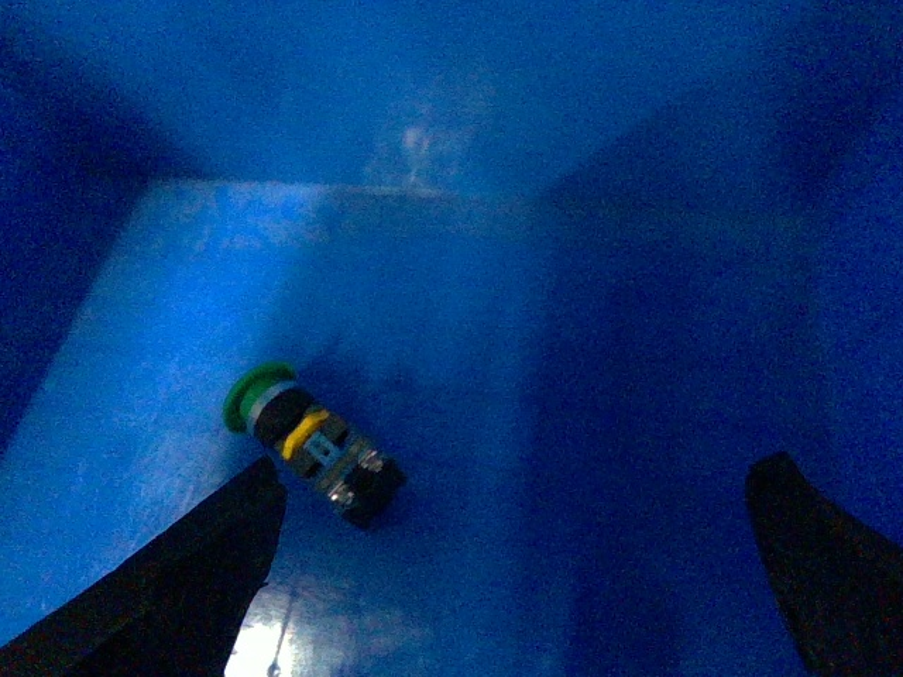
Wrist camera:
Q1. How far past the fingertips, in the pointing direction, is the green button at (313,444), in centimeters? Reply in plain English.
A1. The gripper's remaining advance to be level with the green button at (313,444) is 9 cm.

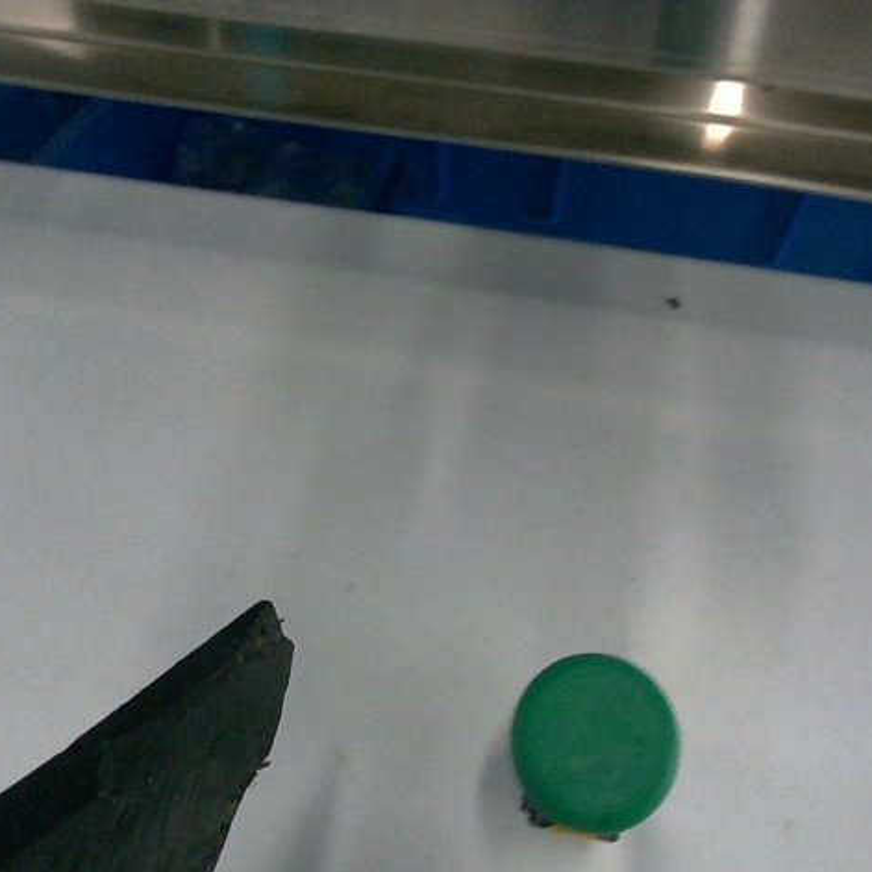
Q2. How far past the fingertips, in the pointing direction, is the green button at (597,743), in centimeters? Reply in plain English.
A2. The gripper's remaining advance to be level with the green button at (597,743) is 3 cm.

